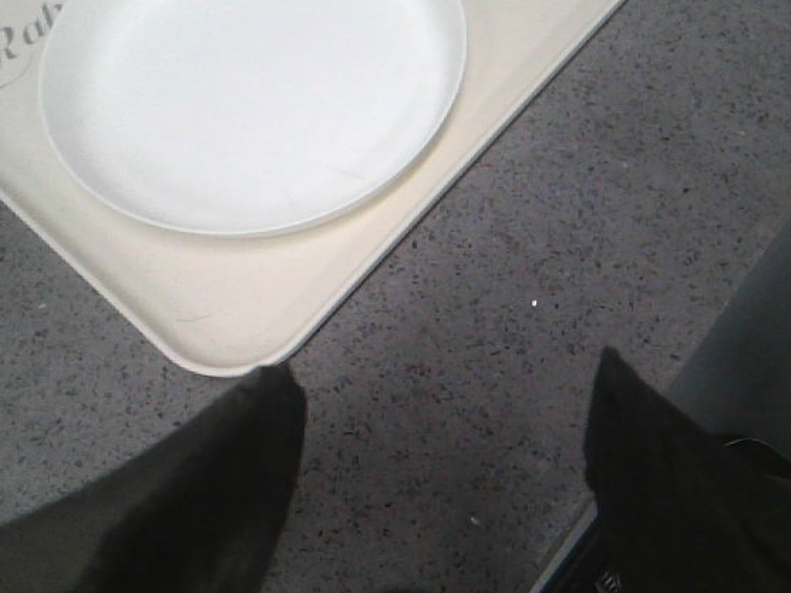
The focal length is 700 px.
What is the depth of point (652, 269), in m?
0.277
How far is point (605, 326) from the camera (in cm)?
26.8
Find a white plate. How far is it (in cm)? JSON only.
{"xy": [234, 90], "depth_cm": 31.6}
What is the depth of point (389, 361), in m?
0.266
